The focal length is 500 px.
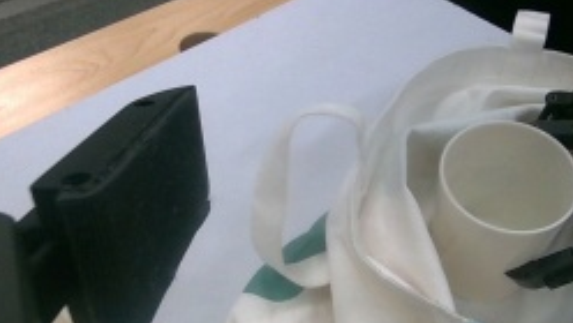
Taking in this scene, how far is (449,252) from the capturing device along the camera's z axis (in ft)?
0.91

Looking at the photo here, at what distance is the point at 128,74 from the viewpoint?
1.550 feet

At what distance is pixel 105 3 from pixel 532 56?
158.0 cm

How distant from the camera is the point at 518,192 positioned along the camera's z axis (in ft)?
0.96

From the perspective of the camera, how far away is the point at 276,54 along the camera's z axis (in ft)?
1.55

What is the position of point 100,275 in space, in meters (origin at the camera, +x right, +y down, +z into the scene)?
(-0.026, 0.017, 0.077)

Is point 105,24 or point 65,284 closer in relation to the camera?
point 65,284

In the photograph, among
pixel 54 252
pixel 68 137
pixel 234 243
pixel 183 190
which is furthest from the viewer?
pixel 68 137

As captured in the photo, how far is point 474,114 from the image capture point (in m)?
0.31

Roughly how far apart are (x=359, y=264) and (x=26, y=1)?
1.69m

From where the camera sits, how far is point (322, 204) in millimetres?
355

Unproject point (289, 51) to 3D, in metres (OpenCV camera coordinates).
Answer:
(0.005, -0.103, 0.477)

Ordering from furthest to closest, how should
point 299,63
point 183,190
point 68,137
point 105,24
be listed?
point 105,24
point 299,63
point 68,137
point 183,190

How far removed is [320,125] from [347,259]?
6.54 inches

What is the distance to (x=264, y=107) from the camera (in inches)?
16.61

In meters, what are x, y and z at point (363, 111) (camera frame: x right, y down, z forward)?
(0.067, -0.042, 0.423)

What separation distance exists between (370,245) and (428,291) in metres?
0.04

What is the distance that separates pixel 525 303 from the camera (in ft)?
0.96

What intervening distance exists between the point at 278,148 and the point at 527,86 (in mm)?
195

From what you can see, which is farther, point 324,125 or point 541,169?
point 324,125

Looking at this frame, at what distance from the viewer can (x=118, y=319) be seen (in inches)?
3.19

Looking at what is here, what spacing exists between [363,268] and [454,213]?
0.06 metres

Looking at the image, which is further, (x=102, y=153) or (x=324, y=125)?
(x=324, y=125)
